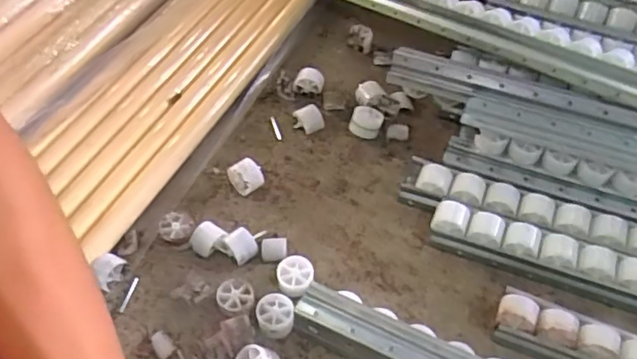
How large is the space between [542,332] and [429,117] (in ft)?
0.965

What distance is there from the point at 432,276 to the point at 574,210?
158 millimetres

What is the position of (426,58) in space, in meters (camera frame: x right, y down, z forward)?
(0.121, -0.137, 0.661)

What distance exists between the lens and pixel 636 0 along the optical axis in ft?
2.309

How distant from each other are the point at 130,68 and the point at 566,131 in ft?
1.664

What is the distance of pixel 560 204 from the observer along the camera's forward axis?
59.0 cm

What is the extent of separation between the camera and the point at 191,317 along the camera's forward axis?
568mm

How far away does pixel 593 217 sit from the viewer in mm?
579

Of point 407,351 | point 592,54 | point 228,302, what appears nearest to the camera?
point 407,351

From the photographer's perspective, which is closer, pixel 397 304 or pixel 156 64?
pixel 397 304

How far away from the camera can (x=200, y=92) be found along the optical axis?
2.435ft

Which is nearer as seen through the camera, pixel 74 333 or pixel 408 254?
pixel 74 333

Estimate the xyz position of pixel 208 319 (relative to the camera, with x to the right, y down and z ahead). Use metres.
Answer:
(-0.105, 0.135, 0.566)

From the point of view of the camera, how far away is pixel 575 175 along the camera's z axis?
59.9 cm

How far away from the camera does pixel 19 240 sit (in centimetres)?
28.6

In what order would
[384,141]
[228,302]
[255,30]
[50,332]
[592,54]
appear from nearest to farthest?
[50,332] → [228,302] → [592,54] → [384,141] → [255,30]

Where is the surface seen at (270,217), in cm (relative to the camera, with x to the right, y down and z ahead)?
(-5.2, 4.1, 63.4)

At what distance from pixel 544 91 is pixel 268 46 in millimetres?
372

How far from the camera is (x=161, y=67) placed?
0.746 meters

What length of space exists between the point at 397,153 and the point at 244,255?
0.212m

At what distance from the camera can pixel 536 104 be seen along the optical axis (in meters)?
0.612

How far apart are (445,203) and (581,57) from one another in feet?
0.724
